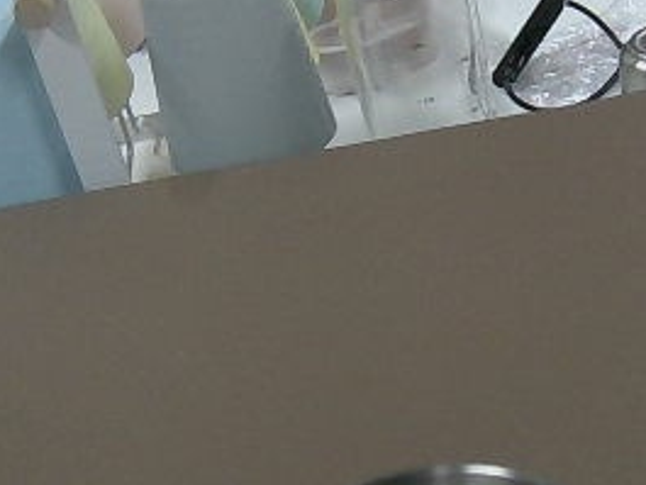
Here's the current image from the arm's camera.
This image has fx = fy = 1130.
depth reading for the point at 118,391 (inches): 14
shallower of the point at 532,388 and the point at 627,198: point at 532,388
camera distance difference the point at 145,196 vs the point at 383,461 (inches): 6
the point at 381,420 depth from viewpoint (inches): 12
